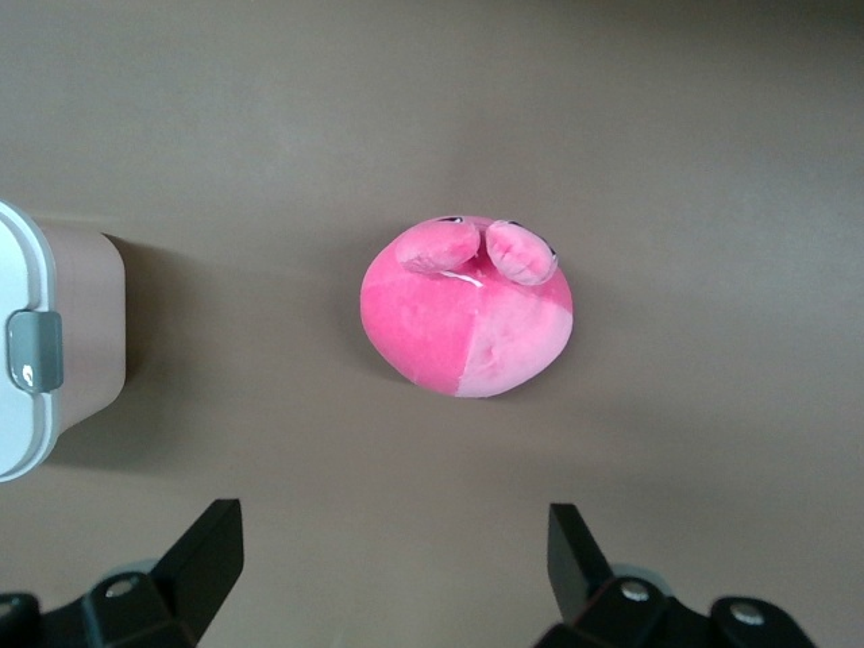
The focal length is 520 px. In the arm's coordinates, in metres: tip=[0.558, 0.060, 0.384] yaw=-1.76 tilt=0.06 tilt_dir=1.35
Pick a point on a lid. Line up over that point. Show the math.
Lid: pixel (31, 327)
Where the gripper would land: (439, 362)
Error right in the picture: about -0.304 m
Error up in the picture: about 0.036 m
Picture right, in the arm's axes = (cos(yaw), sin(yaw)) = (cos(-1.76), sin(-1.76)) = (-0.188, -0.982)
Picture up, in the arm's axes = (-sin(yaw), cos(yaw)) = (0.982, -0.188)
Move = error right * picture right + error up * picture up = -0.304 * (-0.188, -0.982) + 0.036 * (0.982, -0.188) = (0.093, 0.292) m
New position = tip + move = (0.558, 0.060) + (0.093, 0.292) = (0.651, 0.352) m
Length of the move = sqrt(0.093^2 + 0.292^2) = 0.306 m
Lined up before the move (within 0.02 m)? 0.306 >= 0.02, so no
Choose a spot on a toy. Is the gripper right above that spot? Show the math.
Toy: pixel (466, 303)
Where the gripper would land: (439, 362)
Error right in the picture: about 0.022 m
Error up in the picture: about 0.049 m
Picture right, in the arm's axes = (cos(yaw), sin(yaw)) = (cos(-1.76), sin(-1.76)) = (-0.188, -0.982)
Picture up, in the arm's axes = (-sin(yaw), cos(yaw)) = (0.982, -0.188)
Move = error right * picture right + error up * picture up = 0.022 * (-0.188, -0.982) + 0.049 * (0.982, -0.188) = (0.044, -0.031) m
New position = tip + move = (0.558, 0.060) + (0.044, -0.031) = (0.602, 0.029) m
Length of the move = sqrt(0.044^2 + (-0.031)^2) = 0.054 m
Lined up (within 0.02 m)? 0.054 >= 0.02, so no
